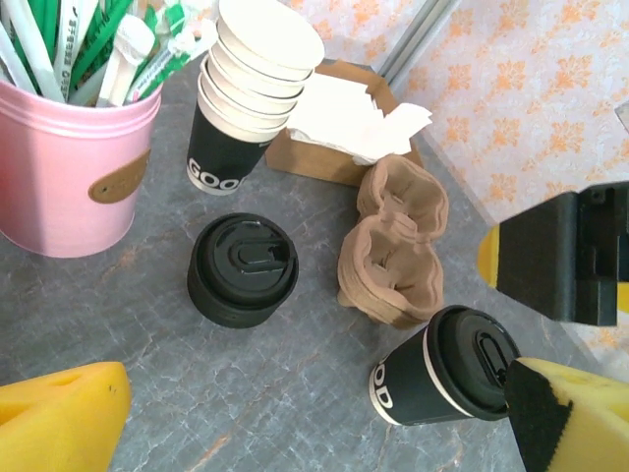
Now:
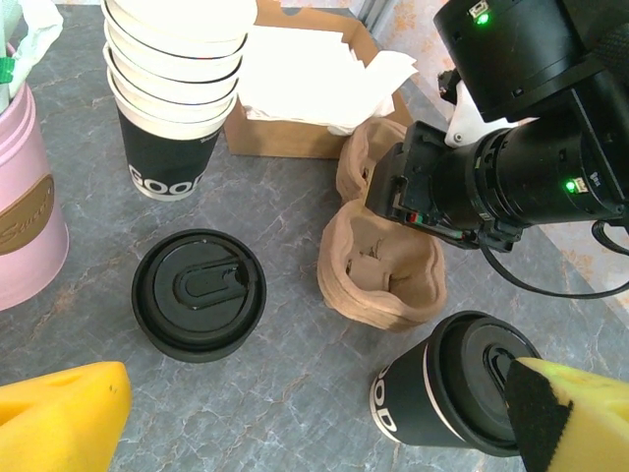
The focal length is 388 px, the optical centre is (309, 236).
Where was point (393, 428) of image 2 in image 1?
[390, 404]
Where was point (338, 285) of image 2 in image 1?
[357, 279]
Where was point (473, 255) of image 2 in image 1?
[462, 282]
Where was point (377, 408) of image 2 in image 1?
[376, 388]
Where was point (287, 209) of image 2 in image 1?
[310, 218]
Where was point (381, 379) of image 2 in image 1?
[382, 363]
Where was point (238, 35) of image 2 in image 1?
[308, 67]
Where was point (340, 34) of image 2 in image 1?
[365, 86]
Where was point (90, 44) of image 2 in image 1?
hidden
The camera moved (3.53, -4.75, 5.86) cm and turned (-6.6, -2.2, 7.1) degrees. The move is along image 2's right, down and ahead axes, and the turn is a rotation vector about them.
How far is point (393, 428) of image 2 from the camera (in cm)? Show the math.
Match in image 1: (390, 404)
Lens distortion: small
Corrected for the turn = (390, 404) rotated by (6.6, 2.2, -7.1) degrees = (419, 343)
Shift in y = 343 − 428 = -85 px
Pixels from centre = 343 − 236 = 107 px
Depth = (focal length × move down − pixels from centre × move ahead) / shift = (388 × (-4.75) − 107 × 5.86) / (-85) = (-1843 − 627.02) / (-85) = -2470.02 / (-85) = 29.1 cm
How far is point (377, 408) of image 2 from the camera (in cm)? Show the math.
Match in image 1: (376, 388)
Lens distortion: small
Corrected for the turn = (376, 388) rotated by (6.6, 2.2, -7.1) degrees = (404, 330)
Shift in y = 330 − 408 = -78 px
Pixels from centre = 330 − 236 = 94 px
Depth = (focal length × move down − pixels from centre × move ahead) / shift = (388 × (-4.75) − 94 × 5.86) / (-78) = (-1843 − 550.84) / (-78) = -2393.84 / (-78) = 30.7 cm
